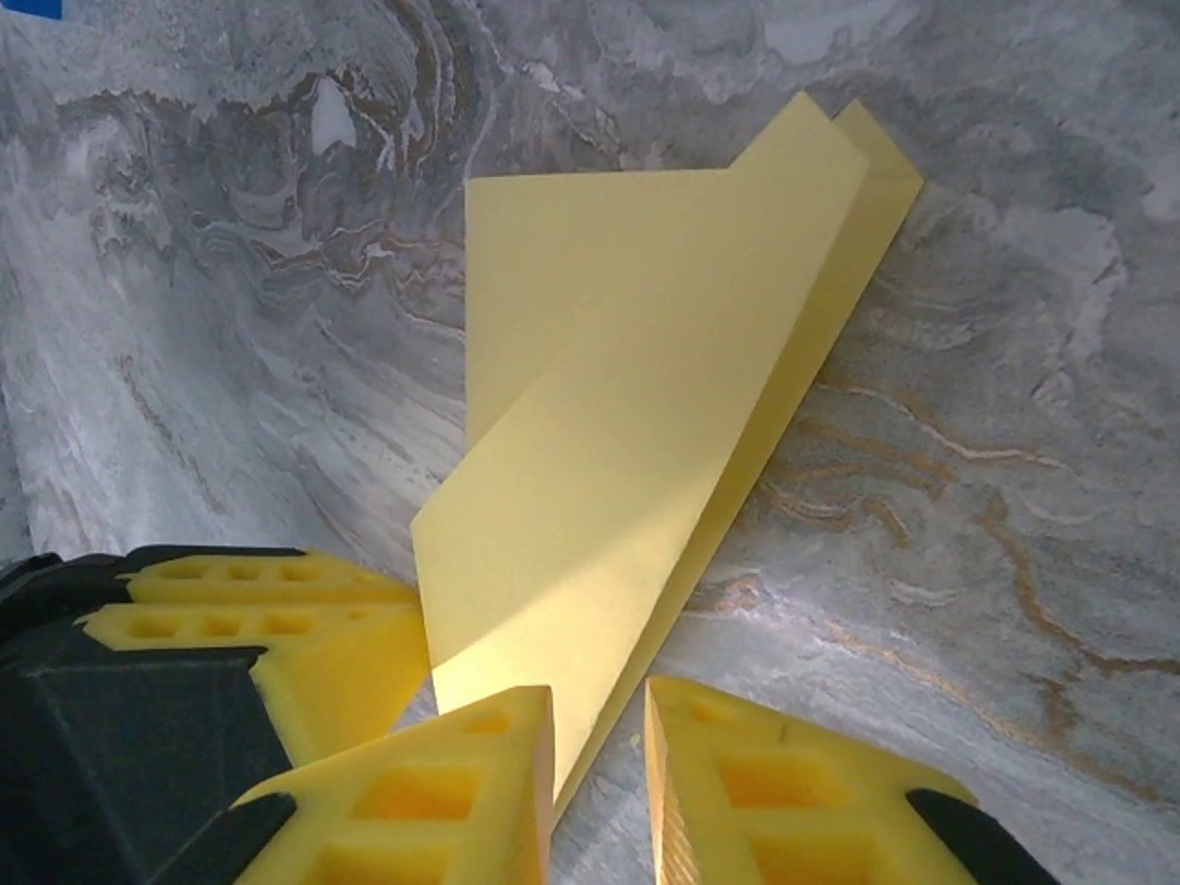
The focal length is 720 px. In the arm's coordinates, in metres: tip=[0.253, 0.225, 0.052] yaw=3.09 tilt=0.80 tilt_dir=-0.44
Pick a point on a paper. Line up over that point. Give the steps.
Paper: pixel (657, 314)
Spot straight below the gripper: (755, 625)
Gap right in the picture ~ -0.015 m
Gap up in the picture ~ 0.051 m
Picture right, in the arm's axes = (cos(yaw), sin(yaw)) = (cos(3.09), sin(3.09)) = (-0.999, 0.052)
Picture up, in the arm's axes = (-sin(yaw), cos(yaw)) = (-0.052, -0.999)
Move = gap right * picture right + gap up * picture up = -0.015 * (-0.999, 0.052) + 0.051 * (-0.052, -0.999) = (0.012, -0.052) m
Target = tip + move = (0.253, 0.225) + (0.012, -0.052) = (0.265, 0.173) m
Length of the move = sqrt(0.012**2 + (-0.052)**2) = 0.053 m
Already lined up (within 0.02 m)? 0.053 >= 0.02, so no
